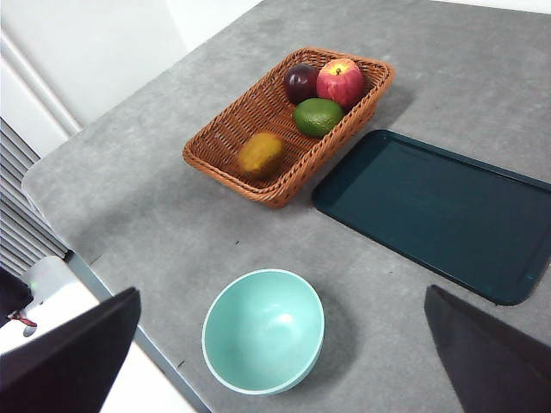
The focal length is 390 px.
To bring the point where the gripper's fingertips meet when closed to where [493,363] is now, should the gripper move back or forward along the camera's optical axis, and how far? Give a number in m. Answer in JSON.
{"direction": "back", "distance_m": 0.035}

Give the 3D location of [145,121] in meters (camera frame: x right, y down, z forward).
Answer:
(-0.260, -0.160, 0.742)

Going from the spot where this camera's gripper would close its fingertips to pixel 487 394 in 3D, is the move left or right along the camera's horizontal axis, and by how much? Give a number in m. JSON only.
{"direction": "right", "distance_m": 0.047}

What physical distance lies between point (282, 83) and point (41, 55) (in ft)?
3.39

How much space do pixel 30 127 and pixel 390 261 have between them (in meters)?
1.35

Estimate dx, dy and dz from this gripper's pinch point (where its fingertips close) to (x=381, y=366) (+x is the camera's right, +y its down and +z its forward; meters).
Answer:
(0.094, 0.124, 0.248)

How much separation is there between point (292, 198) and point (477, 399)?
1.440 ft

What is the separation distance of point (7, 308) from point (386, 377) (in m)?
0.47

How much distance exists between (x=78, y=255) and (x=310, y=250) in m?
0.34

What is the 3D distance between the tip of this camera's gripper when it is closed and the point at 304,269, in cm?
33.9

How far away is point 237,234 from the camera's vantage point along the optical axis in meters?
0.52

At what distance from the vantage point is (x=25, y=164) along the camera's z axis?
1.35 meters

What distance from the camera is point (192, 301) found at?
46.8 cm

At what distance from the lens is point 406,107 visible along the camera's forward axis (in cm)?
58.4

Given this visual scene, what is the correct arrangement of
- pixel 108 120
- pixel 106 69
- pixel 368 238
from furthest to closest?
pixel 106 69, pixel 108 120, pixel 368 238

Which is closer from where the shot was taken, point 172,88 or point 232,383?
point 232,383

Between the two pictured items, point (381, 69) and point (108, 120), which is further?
point (108, 120)

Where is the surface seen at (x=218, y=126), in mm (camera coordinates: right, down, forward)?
(-96, -118, 580)

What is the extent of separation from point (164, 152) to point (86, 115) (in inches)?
37.27

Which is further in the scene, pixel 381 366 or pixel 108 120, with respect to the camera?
pixel 108 120

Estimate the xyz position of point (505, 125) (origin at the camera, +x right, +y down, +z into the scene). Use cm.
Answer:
(29.5, -10.6, 51.6)

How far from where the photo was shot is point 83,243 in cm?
57.3

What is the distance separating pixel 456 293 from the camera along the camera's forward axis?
0.40m

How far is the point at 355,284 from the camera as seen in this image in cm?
43.0

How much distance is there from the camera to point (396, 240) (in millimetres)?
446

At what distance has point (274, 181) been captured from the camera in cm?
54.3

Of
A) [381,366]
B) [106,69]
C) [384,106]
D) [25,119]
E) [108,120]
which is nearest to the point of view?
[381,366]
